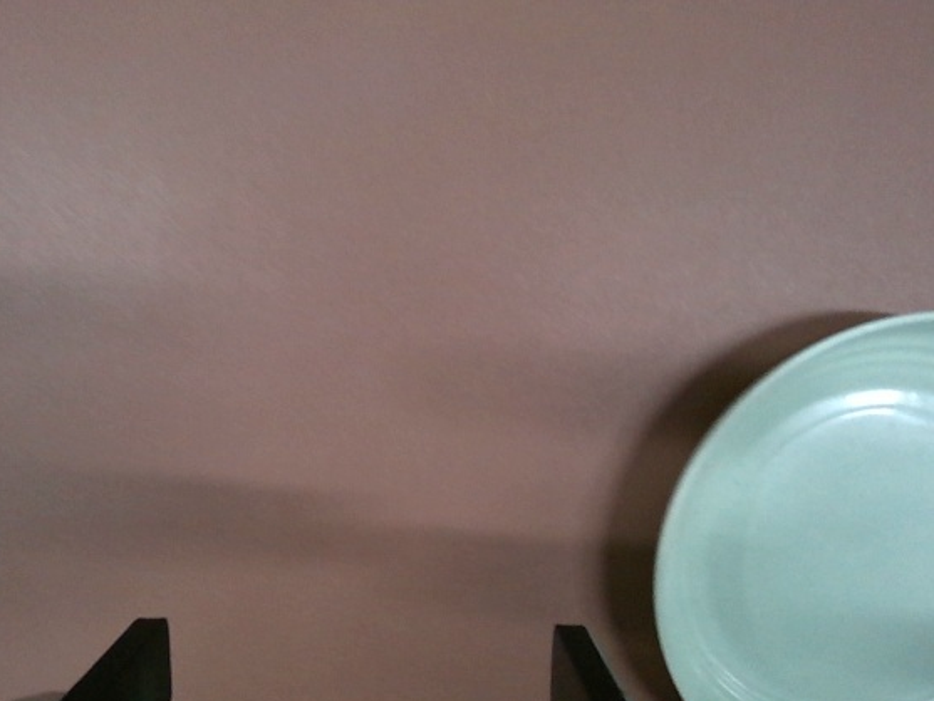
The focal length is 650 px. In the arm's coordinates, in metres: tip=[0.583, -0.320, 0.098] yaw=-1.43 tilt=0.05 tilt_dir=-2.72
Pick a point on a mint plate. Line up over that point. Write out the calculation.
Mint plate: pixel (817, 571)
Spot straight below the gripper: (374, 527)
Error right in the image: about 0.180 m
Error up in the image: about -0.021 m
Image right, in the arm's axes = (cos(yaw), sin(yaw)) = (cos(-1.43), sin(-1.43)) = (0.140, -0.990)
Image up, in the arm's axes = (-sin(yaw), cos(yaw)) = (0.990, 0.140)
Move = error right * image right + error up * image up = 0.180 * (0.140, -0.990) + (-0.021) * (0.990, 0.140) = (0.004, -0.181) m
Target = tip + move = (0.583, -0.320) + (0.004, -0.181) = (0.587, -0.501) m
Distance to move = sqrt(0.004^2 + (-0.181)^2) = 0.181 m
Lined up already (within 0.02 m)? 0.181 >= 0.02, so no
